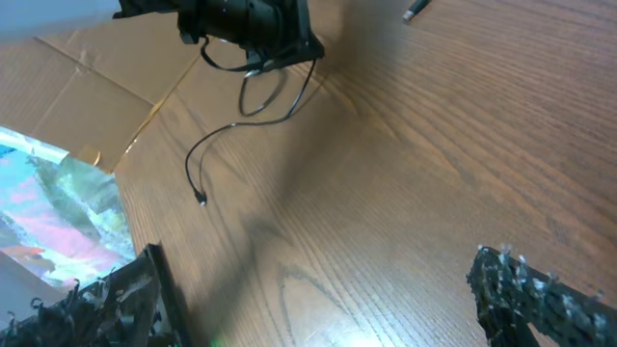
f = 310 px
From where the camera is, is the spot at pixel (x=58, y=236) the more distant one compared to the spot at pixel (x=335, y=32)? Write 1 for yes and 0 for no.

1

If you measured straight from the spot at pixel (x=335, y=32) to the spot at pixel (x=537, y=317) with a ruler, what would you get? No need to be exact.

~51 centimeters

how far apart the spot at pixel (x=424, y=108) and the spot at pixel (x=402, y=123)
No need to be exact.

~3 centimeters

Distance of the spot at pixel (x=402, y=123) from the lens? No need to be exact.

~38 centimeters

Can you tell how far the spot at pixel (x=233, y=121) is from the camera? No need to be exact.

~57 centimeters

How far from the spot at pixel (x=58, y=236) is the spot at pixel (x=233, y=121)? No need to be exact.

~65 centimeters

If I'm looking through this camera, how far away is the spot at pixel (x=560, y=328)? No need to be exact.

~6 centimeters

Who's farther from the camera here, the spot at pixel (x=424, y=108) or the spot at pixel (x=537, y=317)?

the spot at pixel (x=424, y=108)

